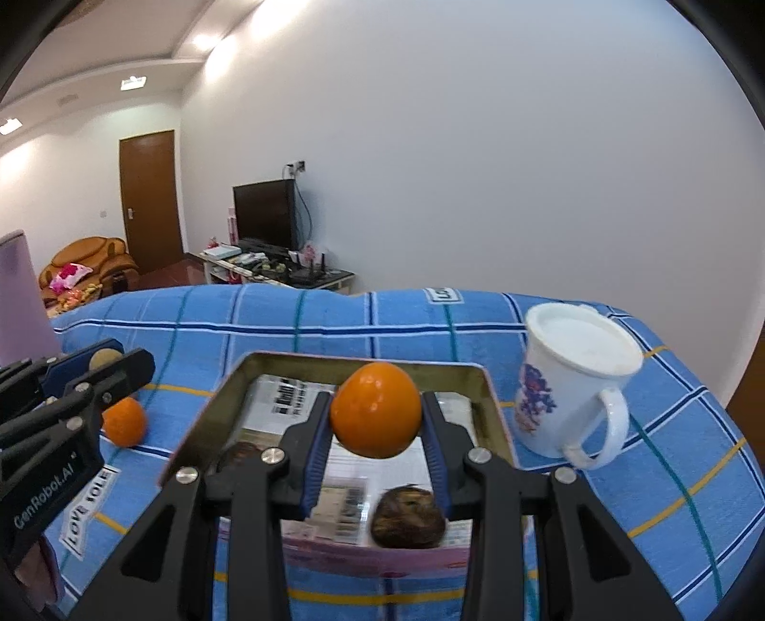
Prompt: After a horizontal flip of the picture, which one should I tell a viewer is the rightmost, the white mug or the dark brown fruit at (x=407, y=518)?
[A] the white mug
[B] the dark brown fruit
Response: [B] the dark brown fruit

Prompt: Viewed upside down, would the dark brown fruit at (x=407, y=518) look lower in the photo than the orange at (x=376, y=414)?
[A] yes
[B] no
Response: [B] no

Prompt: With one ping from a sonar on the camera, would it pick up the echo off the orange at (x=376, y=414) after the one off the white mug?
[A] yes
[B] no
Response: [B] no

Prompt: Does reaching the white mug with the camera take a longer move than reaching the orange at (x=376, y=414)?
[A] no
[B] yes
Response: [B] yes

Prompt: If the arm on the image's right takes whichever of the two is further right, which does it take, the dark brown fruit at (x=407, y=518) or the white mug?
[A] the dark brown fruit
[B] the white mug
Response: [B] the white mug

